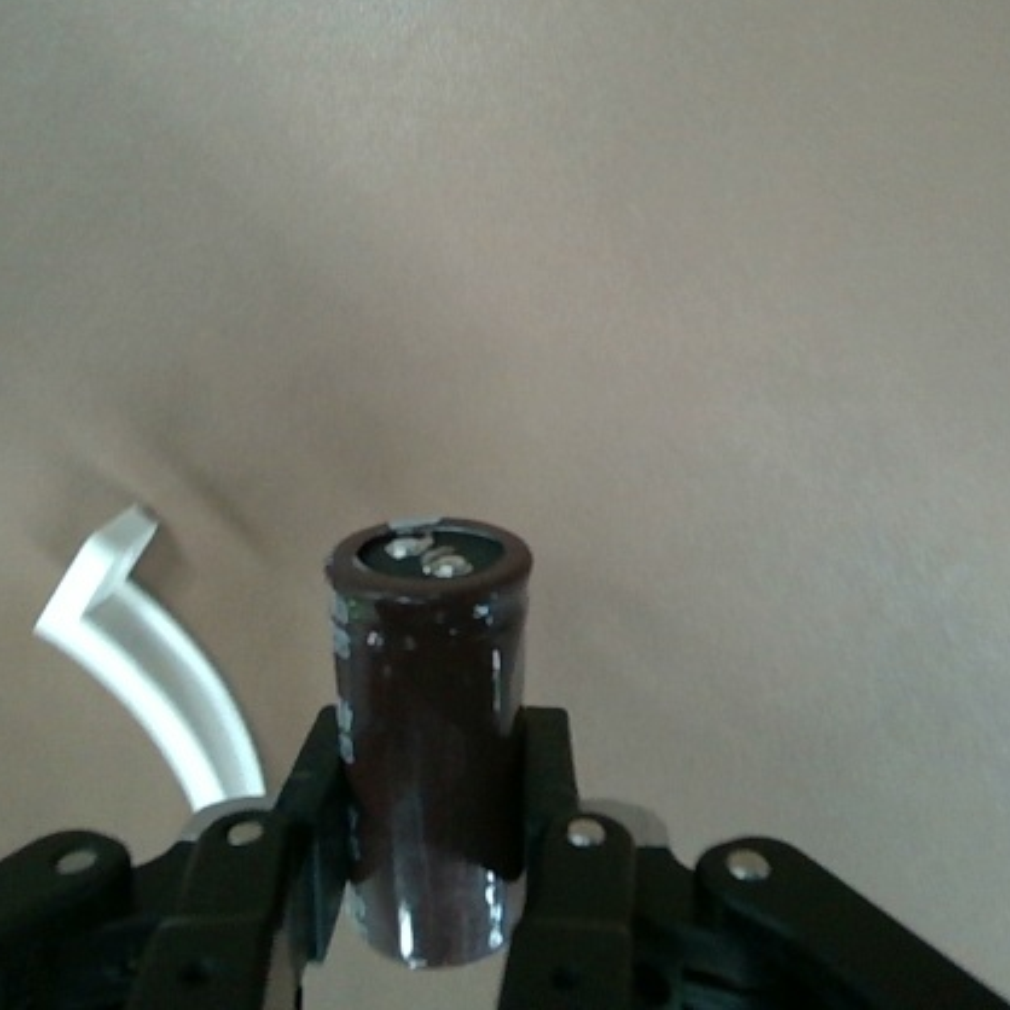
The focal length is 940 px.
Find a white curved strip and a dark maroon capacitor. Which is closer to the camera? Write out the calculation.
White curved strip: pixel (100, 617), depth ~ 21.0 cm
Dark maroon capacitor: pixel (428, 588), depth ~ 12.3 cm
Depths: 12.3 < 21.0
Answer: dark maroon capacitor
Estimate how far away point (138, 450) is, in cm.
22.2
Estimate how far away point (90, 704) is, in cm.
23.7
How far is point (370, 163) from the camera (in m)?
0.207
